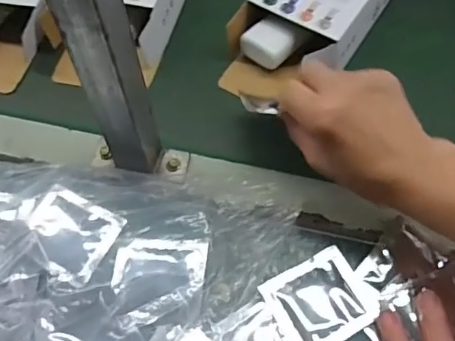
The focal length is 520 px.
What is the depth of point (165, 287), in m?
0.387
